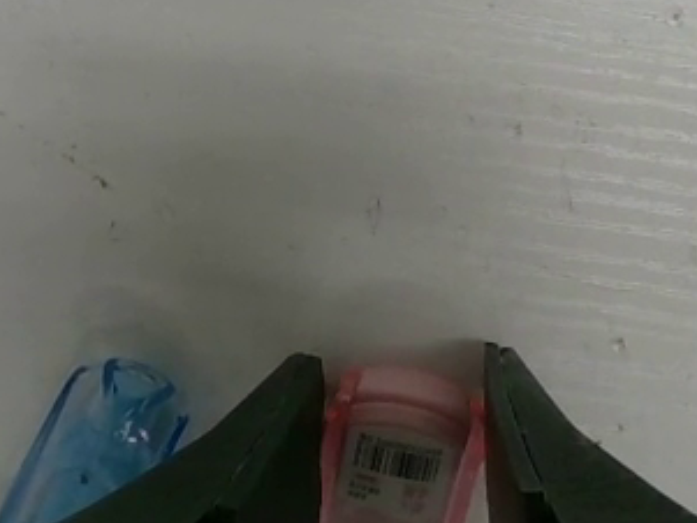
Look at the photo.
I'd like the distance from the camera to point (285, 438).
1. 5.3 centimeters
2. 21.9 centimeters
3. 10.8 centimeters
3
Give the depth of point (584, 264) relative to the camera.
1. 14.2 centimeters
2. 7.1 centimeters
1
Depth of point (438, 258) from the viewer?
1. 10.0 centimeters
2. 21.0 centimeters
3. 14.5 centimeters
3
Estimate the camera's range to point (610, 200).
1. 13.9 centimeters
2. 22.9 centimeters
3. 8.4 centimeters
1
Measure point (438, 258) to point (642, 223), straight line.
1. 3.2 centimeters
2. 0.8 centimeters
3. 1.6 centimeters
4. 6.7 centimeters
1
